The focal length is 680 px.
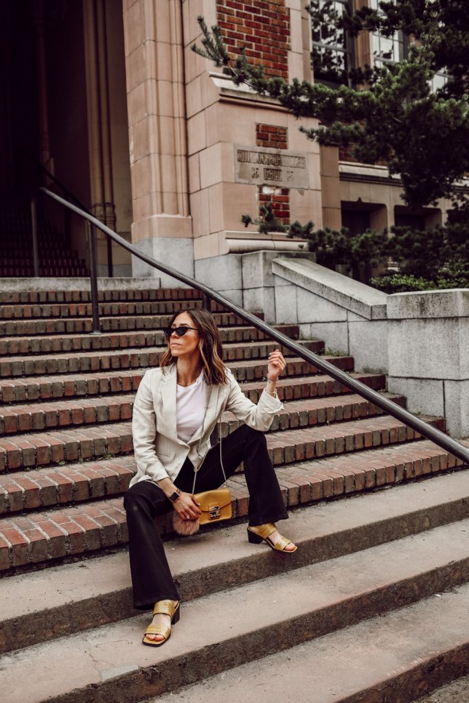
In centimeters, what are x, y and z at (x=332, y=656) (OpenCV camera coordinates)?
(43, 133, 297)

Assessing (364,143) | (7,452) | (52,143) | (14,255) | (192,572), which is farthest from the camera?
(52,143)

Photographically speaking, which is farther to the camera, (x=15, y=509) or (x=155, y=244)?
(x=155, y=244)

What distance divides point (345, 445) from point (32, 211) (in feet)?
15.3

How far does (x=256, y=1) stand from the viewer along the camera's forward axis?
26.3ft

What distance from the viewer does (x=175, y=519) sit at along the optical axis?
3383mm

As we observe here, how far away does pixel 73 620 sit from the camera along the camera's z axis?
115 inches

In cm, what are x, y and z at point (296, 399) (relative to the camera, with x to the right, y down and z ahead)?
(52, 40, 570)

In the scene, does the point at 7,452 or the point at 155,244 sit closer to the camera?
the point at 7,452

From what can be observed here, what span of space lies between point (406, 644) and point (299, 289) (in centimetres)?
437

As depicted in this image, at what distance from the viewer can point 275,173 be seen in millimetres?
8141

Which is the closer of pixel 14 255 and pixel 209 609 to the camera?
pixel 209 609

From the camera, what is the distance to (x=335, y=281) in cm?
671

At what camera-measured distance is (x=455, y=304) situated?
208 inches

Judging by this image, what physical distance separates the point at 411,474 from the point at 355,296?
6.65 ft

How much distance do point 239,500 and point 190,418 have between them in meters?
0.68

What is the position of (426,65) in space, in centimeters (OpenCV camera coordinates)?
(164, -244, 582)

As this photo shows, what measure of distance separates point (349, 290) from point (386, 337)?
66cm

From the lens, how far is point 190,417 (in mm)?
3479

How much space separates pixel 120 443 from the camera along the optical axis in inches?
167

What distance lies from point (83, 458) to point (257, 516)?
1242mm

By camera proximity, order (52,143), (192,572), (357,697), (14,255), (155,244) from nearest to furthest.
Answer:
(357,697) → (192,572) → (155,244) → (14,255) → (52,143)

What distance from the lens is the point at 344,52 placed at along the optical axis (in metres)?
12.3
